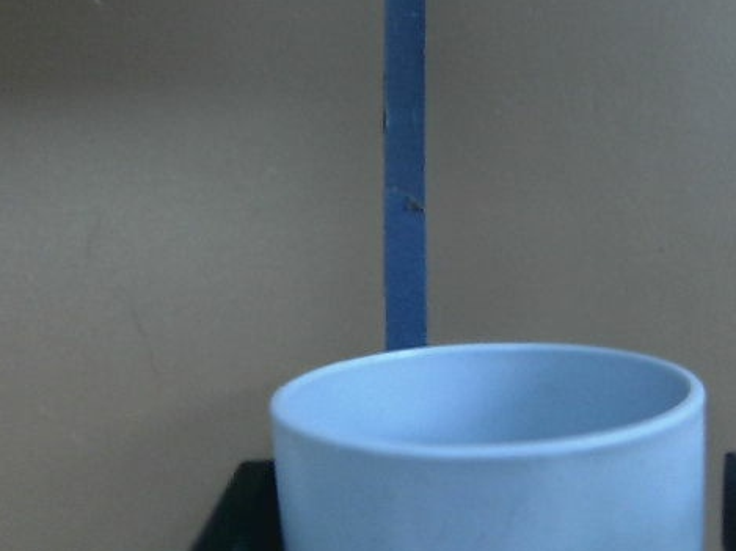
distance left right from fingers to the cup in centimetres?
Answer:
0.5 to the left
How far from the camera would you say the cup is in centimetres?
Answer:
11.4
